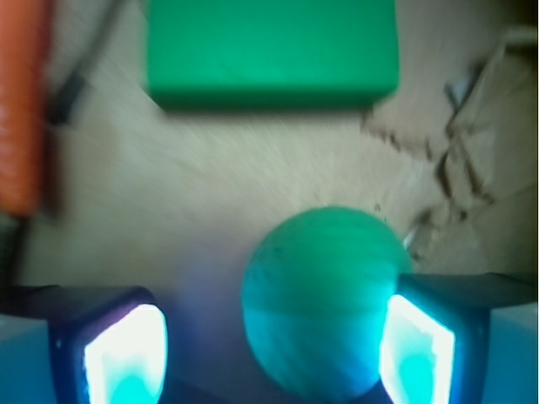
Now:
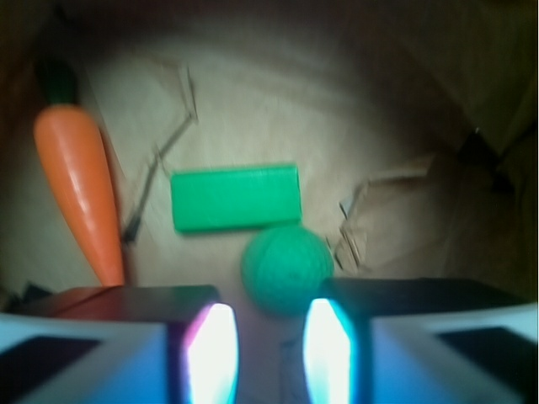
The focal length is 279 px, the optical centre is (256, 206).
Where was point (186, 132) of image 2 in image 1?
out of view
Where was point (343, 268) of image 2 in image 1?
[452, 197]
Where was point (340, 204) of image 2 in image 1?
[447, 86]
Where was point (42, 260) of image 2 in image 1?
out of view
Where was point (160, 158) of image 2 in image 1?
out of view
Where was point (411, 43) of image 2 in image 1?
out of view
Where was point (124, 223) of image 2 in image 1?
[55, 84]
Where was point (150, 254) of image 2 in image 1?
[99, 146]
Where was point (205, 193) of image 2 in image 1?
[213, 15]
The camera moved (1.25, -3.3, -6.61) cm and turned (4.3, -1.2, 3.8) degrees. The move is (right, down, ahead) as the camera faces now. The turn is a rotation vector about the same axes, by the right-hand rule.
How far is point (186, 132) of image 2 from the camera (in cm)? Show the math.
In image 1: out of view, so can't triangulate
Depth by eye ≈ 14.9 cm
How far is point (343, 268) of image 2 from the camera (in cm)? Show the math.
In image 1: (452, 197)
Lens distortion: too large to triangulate
Depth by eye ≈ 14.1 cm
